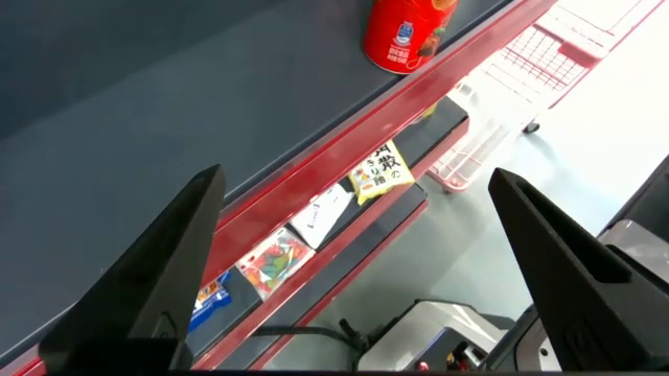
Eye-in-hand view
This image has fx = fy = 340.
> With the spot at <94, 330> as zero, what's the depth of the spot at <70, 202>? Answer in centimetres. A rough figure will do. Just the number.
16
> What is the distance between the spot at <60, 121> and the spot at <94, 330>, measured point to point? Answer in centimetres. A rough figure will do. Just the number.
25
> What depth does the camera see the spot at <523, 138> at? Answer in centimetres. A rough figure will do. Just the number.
148
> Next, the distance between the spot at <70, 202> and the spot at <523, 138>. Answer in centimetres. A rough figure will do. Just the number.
162
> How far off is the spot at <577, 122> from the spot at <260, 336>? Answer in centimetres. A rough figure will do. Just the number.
163
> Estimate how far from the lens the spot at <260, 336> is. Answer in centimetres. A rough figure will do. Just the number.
91
